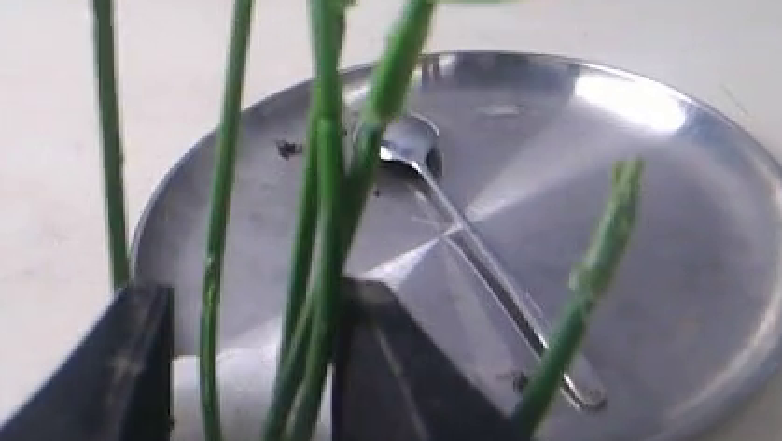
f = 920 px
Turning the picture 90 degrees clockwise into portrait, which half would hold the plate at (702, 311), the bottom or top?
Bottom
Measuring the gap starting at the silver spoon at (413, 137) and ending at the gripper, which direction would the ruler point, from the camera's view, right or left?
Left
